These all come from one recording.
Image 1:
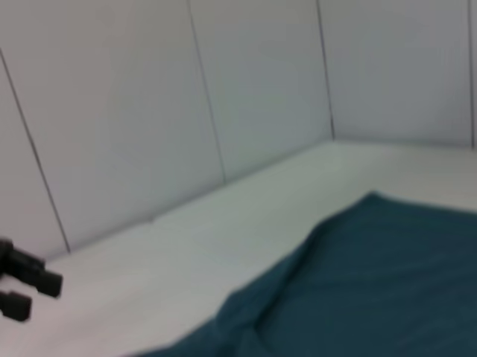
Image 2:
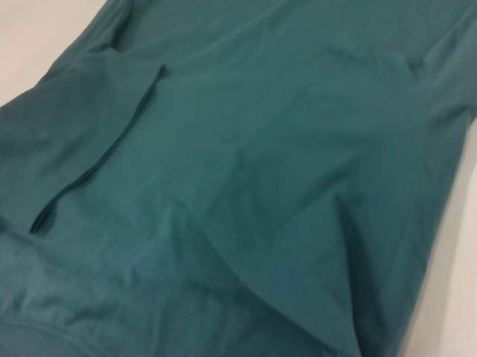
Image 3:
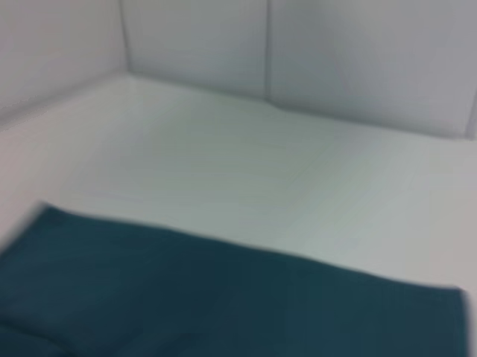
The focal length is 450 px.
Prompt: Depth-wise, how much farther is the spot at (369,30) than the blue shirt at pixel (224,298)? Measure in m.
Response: Roughly 0.333m.

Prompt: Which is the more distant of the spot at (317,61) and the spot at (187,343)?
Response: The spot at (317,61).

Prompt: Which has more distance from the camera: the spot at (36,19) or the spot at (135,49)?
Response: The spot at (135,49).

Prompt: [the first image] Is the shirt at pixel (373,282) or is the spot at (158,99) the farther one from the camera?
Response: The spot at (158,99).

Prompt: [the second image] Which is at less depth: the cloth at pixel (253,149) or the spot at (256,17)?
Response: The cloth at pixel (253,149).

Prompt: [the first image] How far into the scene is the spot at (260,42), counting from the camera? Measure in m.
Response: Roughly 1.076m.

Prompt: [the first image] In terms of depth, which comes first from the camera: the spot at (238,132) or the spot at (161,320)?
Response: The spot at (161,320).

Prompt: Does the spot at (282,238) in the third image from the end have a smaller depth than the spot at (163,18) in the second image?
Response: No.

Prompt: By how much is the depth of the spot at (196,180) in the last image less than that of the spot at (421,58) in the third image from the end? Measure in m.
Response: 0.311m.

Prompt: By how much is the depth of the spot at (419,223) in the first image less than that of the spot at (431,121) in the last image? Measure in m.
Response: 0.173m.

